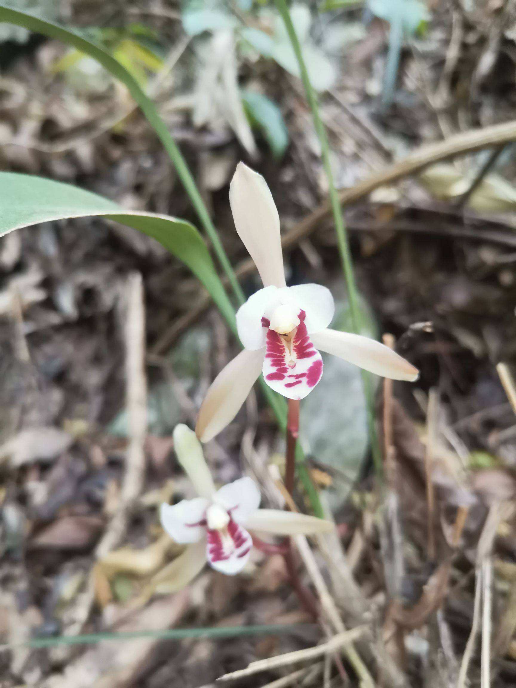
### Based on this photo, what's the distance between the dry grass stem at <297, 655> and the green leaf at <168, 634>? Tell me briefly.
Estimated: 29 mm.

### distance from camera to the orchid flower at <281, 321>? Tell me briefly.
Around 106 mm.

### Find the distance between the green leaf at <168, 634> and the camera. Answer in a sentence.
I'd estimate 119 mm.

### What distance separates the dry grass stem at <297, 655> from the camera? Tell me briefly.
About 123 mm.

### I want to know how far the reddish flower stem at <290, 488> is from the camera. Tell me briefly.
125 mm.

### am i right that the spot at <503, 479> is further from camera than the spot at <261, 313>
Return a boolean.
true

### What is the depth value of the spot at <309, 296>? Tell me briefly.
108 mm, roughly.

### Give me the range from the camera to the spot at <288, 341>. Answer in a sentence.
The spot at <288, 341> sits about 110 mm away.

